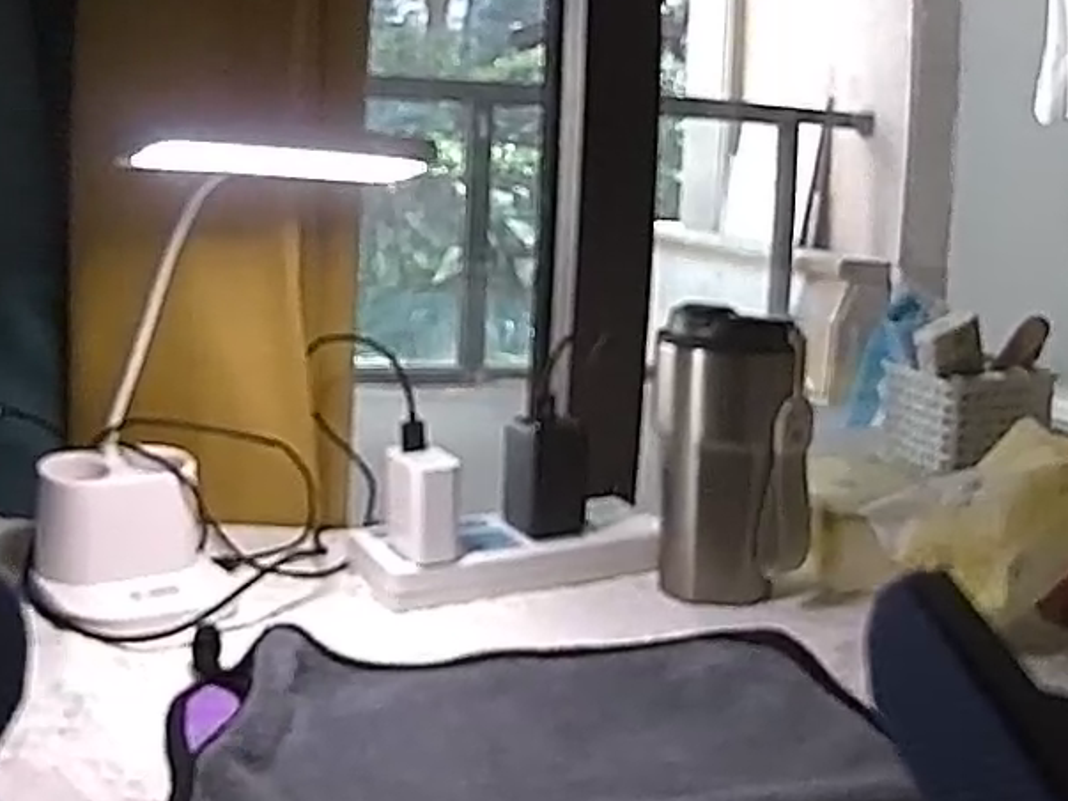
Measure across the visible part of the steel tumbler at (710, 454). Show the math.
Physical size ≈ 8.3 cm
Edge pixels: (657, 454), (804, 454)
Apparent size = 804 − 657 = 147 px
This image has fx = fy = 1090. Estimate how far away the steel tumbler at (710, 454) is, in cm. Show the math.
Distance from the camera = focal length × physical size / apparent size = 1090 × 8.3 / 147 = 61.5 cm
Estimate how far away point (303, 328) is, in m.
0.621
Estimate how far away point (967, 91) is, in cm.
235.6
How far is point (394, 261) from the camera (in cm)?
120.4
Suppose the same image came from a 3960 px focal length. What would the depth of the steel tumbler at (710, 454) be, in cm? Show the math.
Distance from the camera = focal length × physical size / apparent size = 3960 × 8.3 / 147 = 223.6 cm
